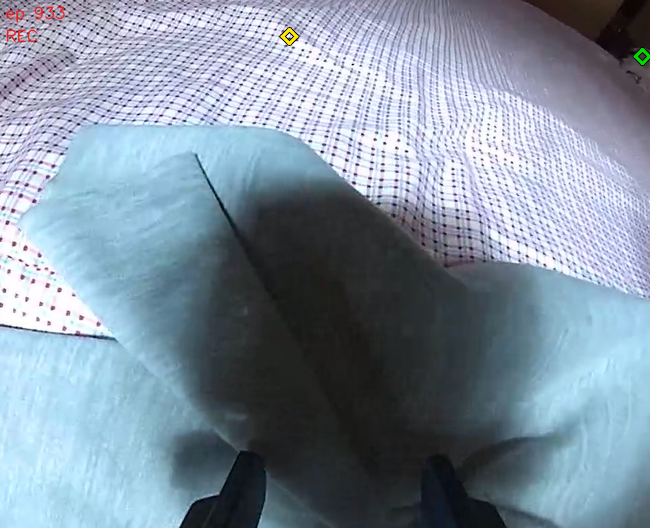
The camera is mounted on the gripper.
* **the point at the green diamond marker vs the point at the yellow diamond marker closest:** the point at the yellow diamond marker
